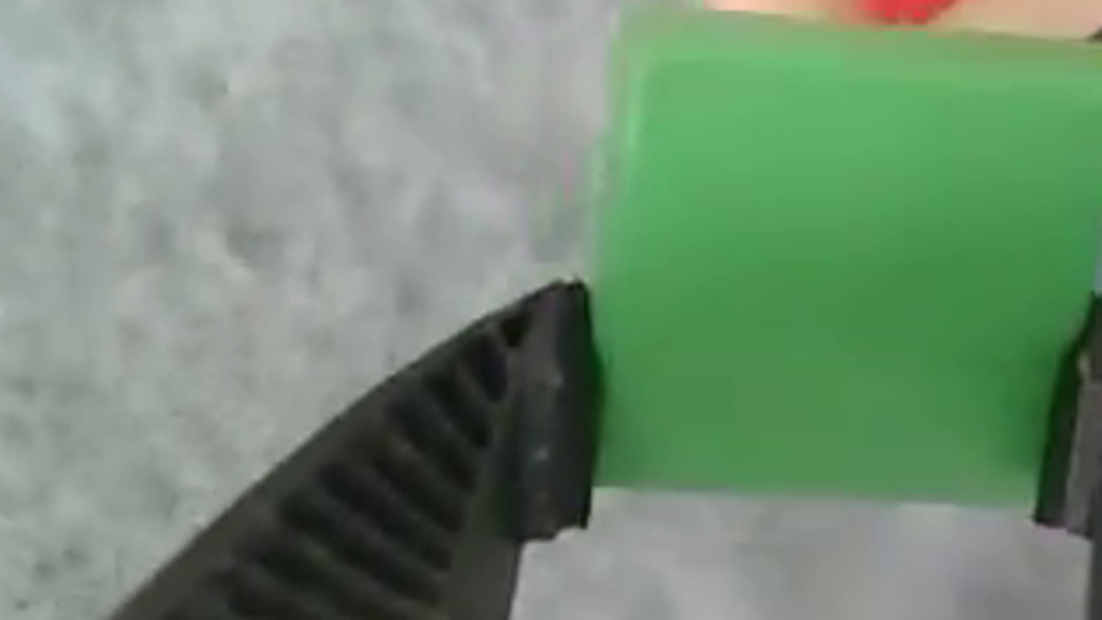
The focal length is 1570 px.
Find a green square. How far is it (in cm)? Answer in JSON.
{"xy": [851, 218], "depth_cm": 12.3}
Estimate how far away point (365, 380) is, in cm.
17.2
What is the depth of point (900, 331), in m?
0.125
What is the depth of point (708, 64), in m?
0.119
